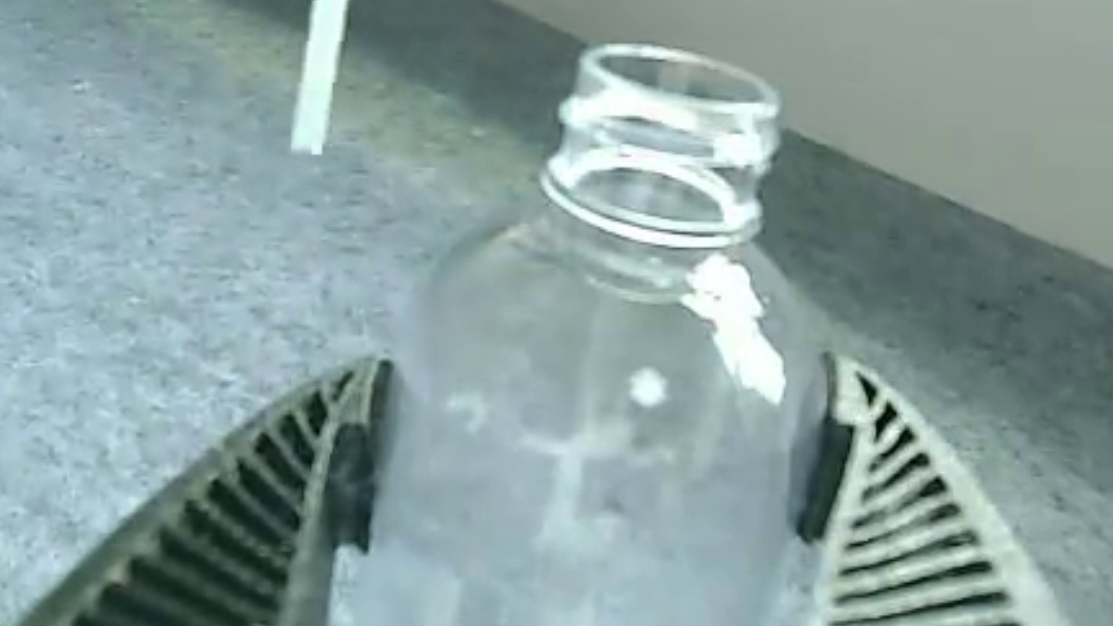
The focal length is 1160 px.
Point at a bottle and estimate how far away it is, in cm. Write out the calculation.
Position in the image: (604, 416)
Opposite edges: (390, 395), (806, 470)
Size in pixels = √((806 − 390)² + (470 − 395)²) = 423 px
Real size ≈ 4.2 cm
Distance from the camera = focal length × real size ÷ size in pixels = 1160 × 4.2 ÷ 423 = 11.5 cm
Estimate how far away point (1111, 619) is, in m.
0.29
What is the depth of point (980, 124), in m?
0.46
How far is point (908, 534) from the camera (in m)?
0.10
